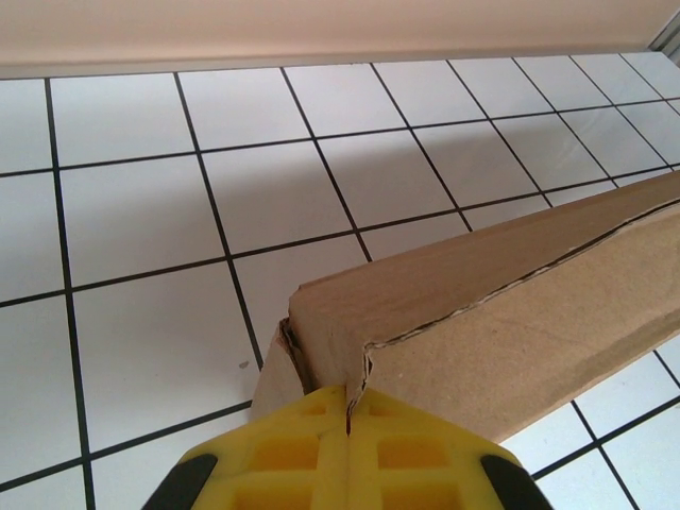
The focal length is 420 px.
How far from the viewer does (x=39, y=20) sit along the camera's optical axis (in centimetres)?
33.7

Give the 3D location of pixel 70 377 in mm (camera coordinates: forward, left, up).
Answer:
(234, 150, -68)

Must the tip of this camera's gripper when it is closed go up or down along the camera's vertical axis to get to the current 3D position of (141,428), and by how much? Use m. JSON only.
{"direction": "down", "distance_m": 0.060}

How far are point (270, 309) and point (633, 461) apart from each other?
0.875 ft

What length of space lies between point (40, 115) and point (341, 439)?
0.367 meters

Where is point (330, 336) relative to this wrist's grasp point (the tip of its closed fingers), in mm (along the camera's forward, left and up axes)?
(1, 3, 16)

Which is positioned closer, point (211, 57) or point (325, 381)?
point (325, 381)

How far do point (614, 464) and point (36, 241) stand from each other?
40.8 cm

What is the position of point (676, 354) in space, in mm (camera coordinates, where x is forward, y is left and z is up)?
(337, -274, -79)

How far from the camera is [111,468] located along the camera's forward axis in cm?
21.7

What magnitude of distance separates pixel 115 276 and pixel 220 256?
2.65 inches

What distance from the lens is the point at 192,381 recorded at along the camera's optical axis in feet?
0.812

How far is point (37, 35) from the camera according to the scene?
34.4 centimetres

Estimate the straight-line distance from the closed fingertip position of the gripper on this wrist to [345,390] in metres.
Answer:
0.008

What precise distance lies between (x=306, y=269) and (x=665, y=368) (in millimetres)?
293

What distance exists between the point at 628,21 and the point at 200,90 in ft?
2.039

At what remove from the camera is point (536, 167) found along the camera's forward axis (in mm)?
420

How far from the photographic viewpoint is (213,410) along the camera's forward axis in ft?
0.795

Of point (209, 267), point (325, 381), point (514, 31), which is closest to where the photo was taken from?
point (325, 381)

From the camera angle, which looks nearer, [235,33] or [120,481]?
[120,481]

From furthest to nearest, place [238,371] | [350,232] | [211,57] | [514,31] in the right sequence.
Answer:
1. [514,31]
2. [211,57]
3. [350,232]
4. [238,371]

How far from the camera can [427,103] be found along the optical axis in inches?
17.05

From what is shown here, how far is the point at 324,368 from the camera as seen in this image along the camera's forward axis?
0.101 m

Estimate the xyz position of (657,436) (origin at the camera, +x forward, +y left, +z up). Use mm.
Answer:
(296, -227, -127)

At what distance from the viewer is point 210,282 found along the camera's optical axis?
28.2cm

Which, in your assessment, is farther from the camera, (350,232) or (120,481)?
(350,232)

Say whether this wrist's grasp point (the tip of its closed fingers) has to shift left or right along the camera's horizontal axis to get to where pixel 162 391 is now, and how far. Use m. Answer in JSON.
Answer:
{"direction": "left", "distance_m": 0.103}
